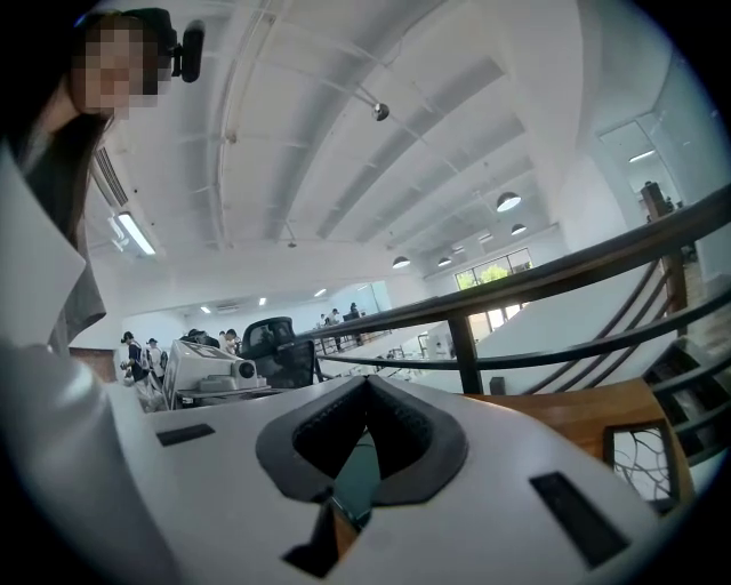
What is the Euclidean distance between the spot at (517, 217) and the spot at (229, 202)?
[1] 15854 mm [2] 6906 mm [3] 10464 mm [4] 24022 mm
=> 2
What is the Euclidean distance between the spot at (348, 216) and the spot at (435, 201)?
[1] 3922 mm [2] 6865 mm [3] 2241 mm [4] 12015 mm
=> 3
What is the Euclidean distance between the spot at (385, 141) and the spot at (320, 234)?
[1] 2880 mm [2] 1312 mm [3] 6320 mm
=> 1
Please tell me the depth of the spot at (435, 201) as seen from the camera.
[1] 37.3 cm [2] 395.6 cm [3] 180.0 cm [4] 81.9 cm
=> 2
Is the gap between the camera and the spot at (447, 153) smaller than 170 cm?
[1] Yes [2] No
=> 2
